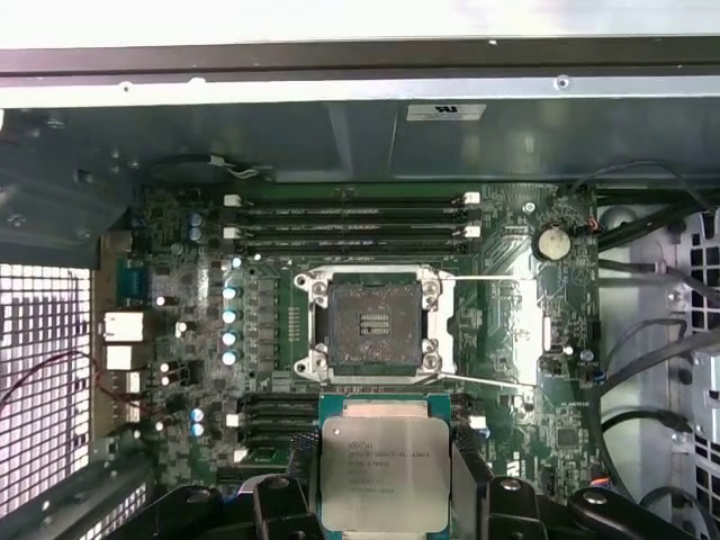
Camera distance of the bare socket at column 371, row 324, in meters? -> 0.284 m
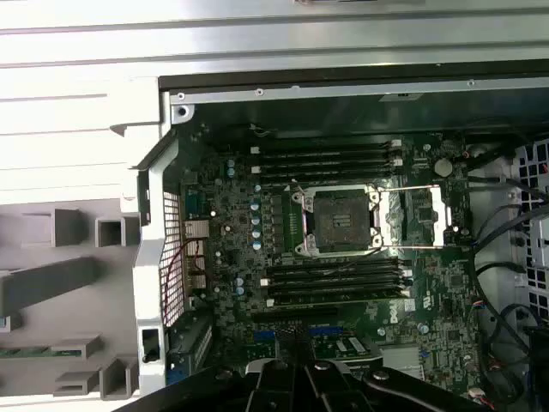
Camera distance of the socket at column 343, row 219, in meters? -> 0.363 m
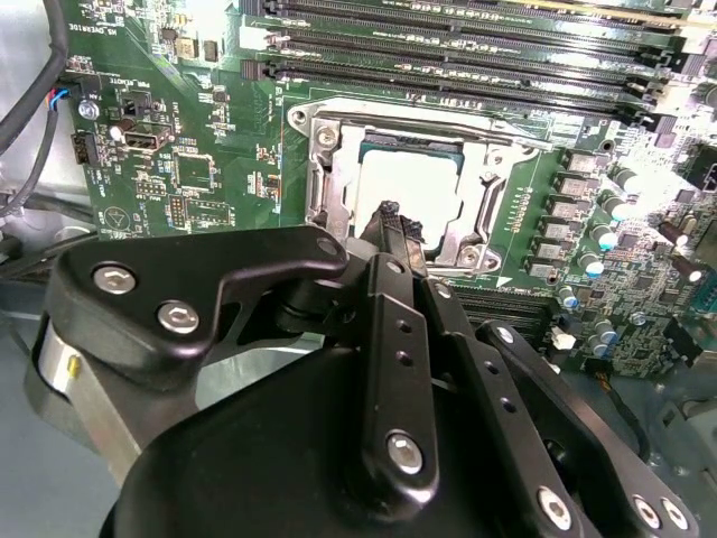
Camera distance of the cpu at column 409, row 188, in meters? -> 0.186 m
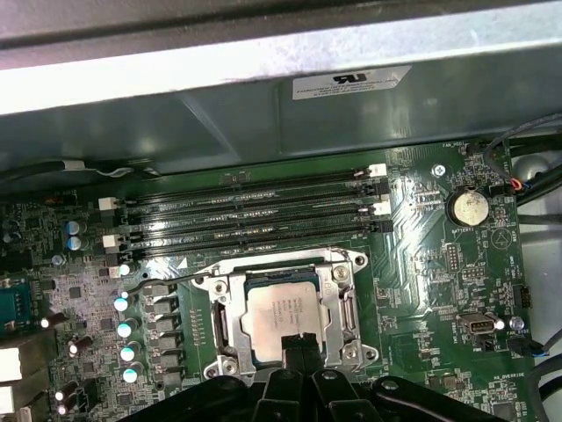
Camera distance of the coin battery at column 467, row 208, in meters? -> 0.197 m
